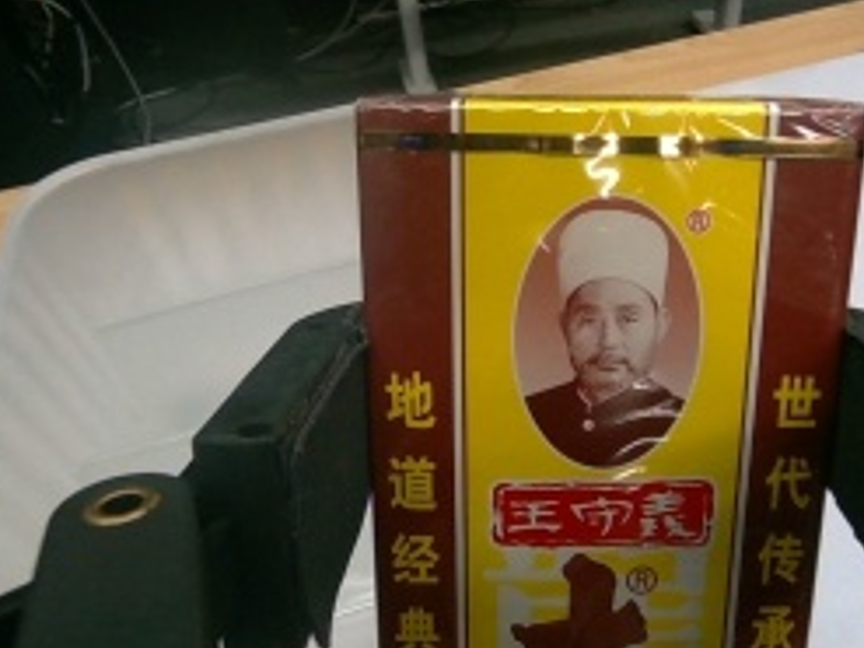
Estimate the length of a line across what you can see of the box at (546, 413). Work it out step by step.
Actual span ~ 5.4 cm
Edge pixels: (372, 413), (830, 413)
Span in the image = 830 - 372 = 458 px
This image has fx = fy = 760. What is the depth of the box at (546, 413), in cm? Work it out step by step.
Distance from the camera = focal length * actual span / span in the image = 760 * 5.4 / 458 = 9.0 cm
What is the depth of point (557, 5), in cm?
184.5
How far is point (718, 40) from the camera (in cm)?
47.7
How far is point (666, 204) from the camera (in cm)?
8.3
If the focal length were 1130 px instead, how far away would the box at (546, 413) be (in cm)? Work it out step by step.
Distance from the camera = focal length * actual span / span in the image = 1130 * 5.4 / 458 = 13.3 cm
